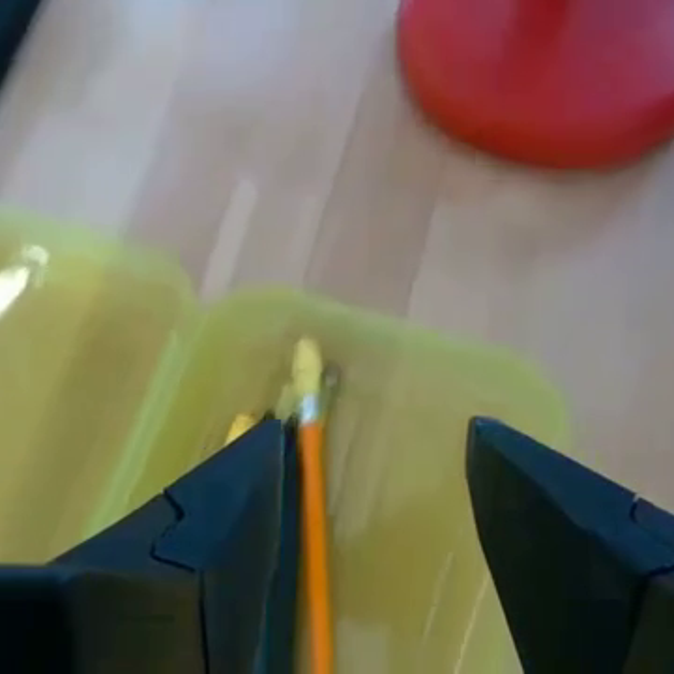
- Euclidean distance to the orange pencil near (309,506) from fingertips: 13.6 centimeters.
